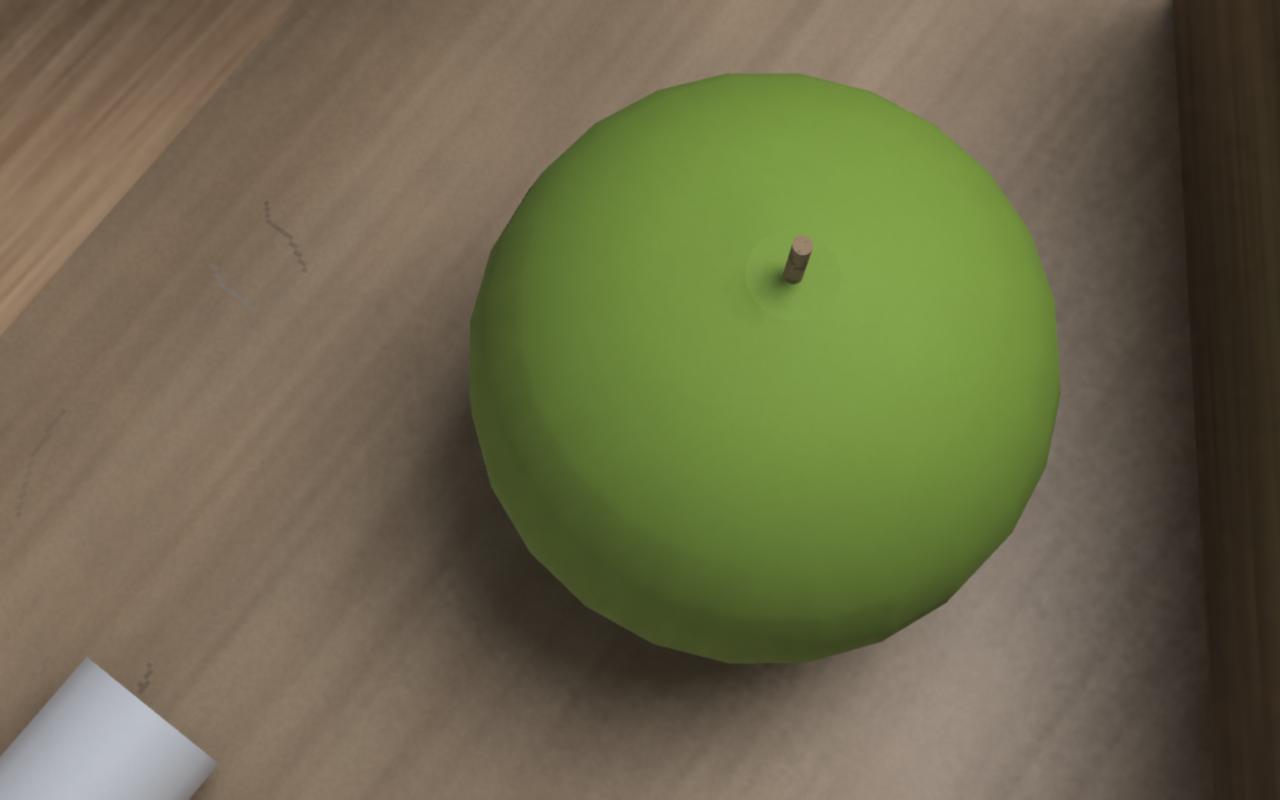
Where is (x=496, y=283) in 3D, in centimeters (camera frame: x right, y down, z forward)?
(-1.9, -1.6, 27.6)

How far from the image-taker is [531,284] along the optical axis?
267 millimetres

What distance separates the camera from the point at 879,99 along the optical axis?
278 millimetres

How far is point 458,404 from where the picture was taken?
0.328 m

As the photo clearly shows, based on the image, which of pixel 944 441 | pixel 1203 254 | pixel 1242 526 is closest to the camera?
pixel 944 441

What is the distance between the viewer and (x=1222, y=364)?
0.319m

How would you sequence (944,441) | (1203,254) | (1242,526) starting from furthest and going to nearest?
1. (1203,254)
2. (1242,526)
3. (944,441)

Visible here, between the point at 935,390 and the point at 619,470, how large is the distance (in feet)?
0.134

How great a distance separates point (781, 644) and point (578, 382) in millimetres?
46

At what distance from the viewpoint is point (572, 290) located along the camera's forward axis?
0.261 meters

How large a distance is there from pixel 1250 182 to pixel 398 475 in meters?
0.138

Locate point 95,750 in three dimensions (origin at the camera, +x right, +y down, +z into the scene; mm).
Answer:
(-75, 49, 285)

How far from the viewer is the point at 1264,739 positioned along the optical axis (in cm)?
29.4

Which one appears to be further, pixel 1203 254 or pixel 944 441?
pixel 1203 254

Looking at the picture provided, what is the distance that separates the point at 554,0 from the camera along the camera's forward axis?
0.349m

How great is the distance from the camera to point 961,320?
259 mm

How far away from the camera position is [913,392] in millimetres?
255

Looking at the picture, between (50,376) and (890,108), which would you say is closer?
(890,108)

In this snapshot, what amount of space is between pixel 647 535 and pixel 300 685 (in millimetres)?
80

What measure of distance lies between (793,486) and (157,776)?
0.102 meters

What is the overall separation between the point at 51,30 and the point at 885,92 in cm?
14.0

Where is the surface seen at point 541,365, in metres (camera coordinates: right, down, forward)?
(-0.013, -0.004, 0.264)

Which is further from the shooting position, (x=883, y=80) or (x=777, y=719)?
(x=883, y=80)
